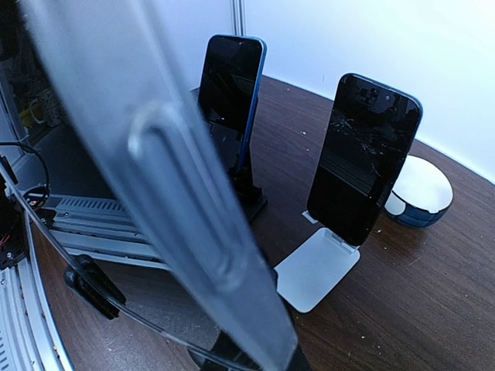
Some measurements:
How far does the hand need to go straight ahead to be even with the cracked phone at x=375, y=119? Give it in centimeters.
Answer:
approximately 12.3 cm
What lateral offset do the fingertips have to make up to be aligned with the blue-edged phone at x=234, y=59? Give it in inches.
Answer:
left by 0.8 in
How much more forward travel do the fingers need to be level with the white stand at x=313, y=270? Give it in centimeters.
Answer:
approximately 16.4 cm
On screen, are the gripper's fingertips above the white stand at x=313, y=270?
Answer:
no
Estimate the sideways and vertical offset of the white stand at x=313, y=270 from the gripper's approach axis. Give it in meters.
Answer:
right by 0.071 m, down by 0.123 m
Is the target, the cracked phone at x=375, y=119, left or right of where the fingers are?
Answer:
right
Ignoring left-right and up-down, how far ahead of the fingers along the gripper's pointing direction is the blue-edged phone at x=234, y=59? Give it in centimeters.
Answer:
approximately 21.0 cm
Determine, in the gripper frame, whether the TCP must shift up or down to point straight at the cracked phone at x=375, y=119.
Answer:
up
